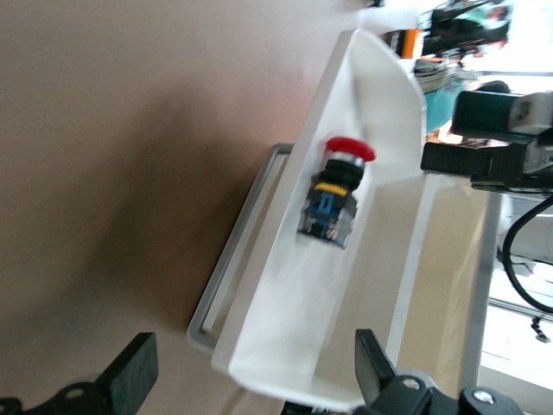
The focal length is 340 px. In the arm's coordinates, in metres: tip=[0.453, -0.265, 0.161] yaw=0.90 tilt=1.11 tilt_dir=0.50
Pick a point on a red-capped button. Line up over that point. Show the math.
Red-capped button: pixel (344, 144)
Going straight down, the gripper lands at: (56, 254)
Gap right in the picture: about 0.183 m
Gap up in the picture: about 0.051 m
Picture right, in the arm's axes = (cos(yaw), sin(yaw)) = (cos(0.90), sin(0.90)) = (0.622, 0.783)
Picture up, in the arm's axes = (-sin(yaw), cos(yaw)) = (-0.783, 0.622)
Move = gap right * picture right + gap up * picture up = 0.183 * (0.622, 0.783) + 0.051 * (-0.783, 0.622) = (0.074, 0.175) m
New position = tip + move = (0.453, -0.265) + (0.074, 0.175) = (0.527, -0.090) m
Length of the move = sqrt(0.074^2 + 0.175^2) = 0.190 m
Lined up before moving (within 0.02 m)? 0.190 >= 0.02, so no
